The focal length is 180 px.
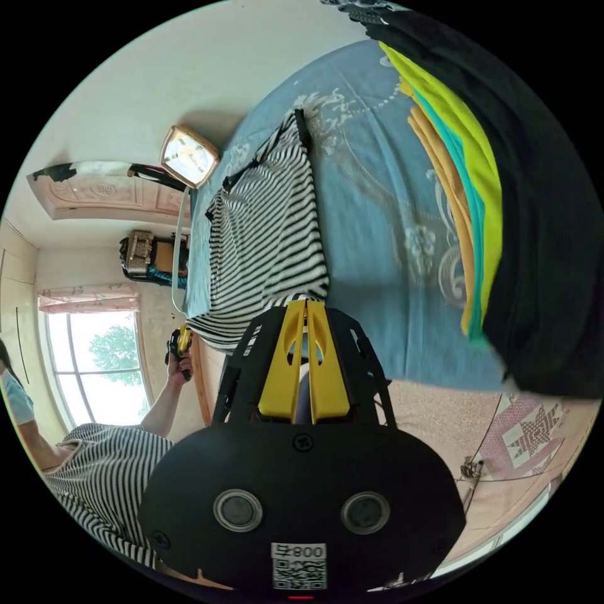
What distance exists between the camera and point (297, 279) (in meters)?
0.313

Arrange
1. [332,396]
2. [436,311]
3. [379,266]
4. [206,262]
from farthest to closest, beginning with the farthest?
[206,262] > [379,266] > [436,311] > [332,396]

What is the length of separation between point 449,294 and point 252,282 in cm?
40.5

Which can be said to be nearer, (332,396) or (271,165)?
(332,396)

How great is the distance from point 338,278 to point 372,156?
21.0 cm

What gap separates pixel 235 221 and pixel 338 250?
408mm

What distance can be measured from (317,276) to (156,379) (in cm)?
396.5

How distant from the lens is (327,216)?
27.5 cm

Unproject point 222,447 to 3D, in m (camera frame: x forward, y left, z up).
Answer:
(0.041, 0.025, -0.043)

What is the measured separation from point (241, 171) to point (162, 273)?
2375 mm

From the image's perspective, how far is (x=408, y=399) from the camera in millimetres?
713

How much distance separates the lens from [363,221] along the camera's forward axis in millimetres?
233

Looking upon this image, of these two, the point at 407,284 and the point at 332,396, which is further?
the point at 407,284

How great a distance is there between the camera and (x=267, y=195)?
391mm

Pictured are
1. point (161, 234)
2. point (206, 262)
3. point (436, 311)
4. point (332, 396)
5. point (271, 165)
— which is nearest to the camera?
point (332, 396)

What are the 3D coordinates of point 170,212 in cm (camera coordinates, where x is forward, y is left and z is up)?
(156.2, 159.8, 113.4)

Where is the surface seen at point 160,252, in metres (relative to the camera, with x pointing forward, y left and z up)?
(1.933, 2.023, 0.776)

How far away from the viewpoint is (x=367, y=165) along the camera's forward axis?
217 mm

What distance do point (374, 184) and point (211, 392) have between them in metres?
3.778

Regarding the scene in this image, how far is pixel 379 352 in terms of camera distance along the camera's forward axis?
0.218 m

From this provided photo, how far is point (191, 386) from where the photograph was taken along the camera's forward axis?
9.551ft

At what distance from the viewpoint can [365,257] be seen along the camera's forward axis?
9.18 inches

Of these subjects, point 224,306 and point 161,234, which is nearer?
point 224,306
